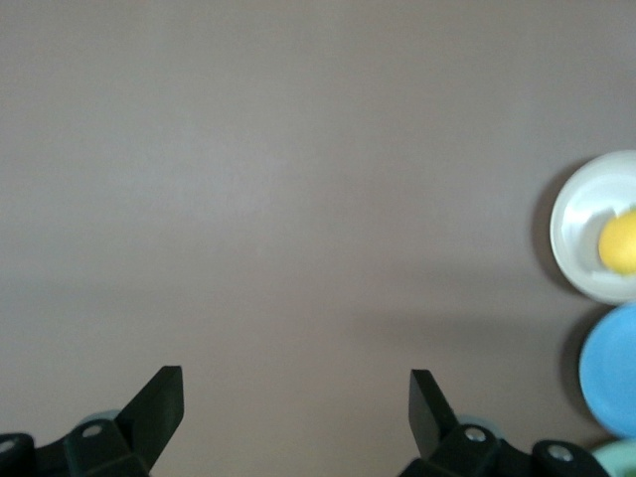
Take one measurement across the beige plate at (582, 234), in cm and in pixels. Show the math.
Actual span: about 18.6 cm
Edge pixels: (592, 160), (592, 298)
Span in the image = 298 - 160 = 138 px
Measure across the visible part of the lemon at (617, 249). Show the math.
Actual span: about 7.4 cm
Edge pixels: (617, 216), (617, 272)
Span in the image = 272 - 216 = 56 px
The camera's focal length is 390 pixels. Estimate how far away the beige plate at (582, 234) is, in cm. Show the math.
Distance from the camera = focal length * actual span / span in the image = 390 * 18.6 / 138 = 52.6 cm
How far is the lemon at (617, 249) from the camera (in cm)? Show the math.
Distance from the camera = focal length * actual span / span in the image = 390 * 7.4 / 56 = 51.5 cm
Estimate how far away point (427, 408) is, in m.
0.121
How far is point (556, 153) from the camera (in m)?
0.524
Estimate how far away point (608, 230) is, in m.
0.499
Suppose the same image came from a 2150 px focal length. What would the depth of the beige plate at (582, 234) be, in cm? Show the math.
Distance from the camera = focal length * actual span / span in the image = 2150 * 18.6 / 138 = 289.8 cm
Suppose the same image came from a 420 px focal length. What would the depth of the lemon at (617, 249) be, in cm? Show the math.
Distance from the camera = focal length * actual span / span in the image = 420 * 7.4 / 56 = 55.5 cm
